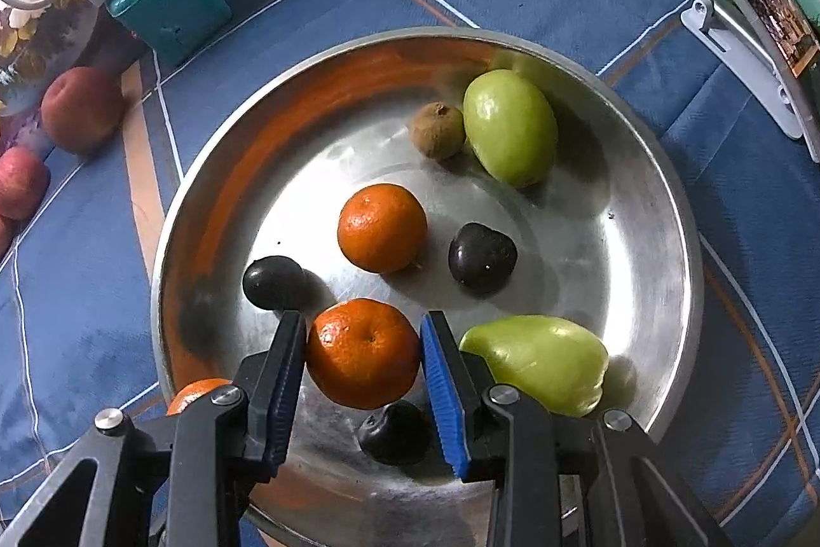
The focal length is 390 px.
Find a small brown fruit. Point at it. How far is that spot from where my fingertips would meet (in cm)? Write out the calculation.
Where the fingertips would meet: pixel (362, 329), depth ~ 12.9 cm
Small brown fruit: pixel (437, 129), depth ~ 16.5 cm
Forward = object depth - fingertip depth = 16.5 - 12.9 = 3.6 cm
Right of the fingertips ~ 3.3 cm
Down from the fingertips ~ -7.7 cm
Distance = sqrt(forward**2 + right**2 + down**2) = sqrt(3.6**2 + 3.3**2 + (-7.7)**2) = 9.1 cm
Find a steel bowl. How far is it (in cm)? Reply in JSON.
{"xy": [672, 231], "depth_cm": 11.1}
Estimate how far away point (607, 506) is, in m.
0.045
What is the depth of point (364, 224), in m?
0.150
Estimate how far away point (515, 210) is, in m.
0.164
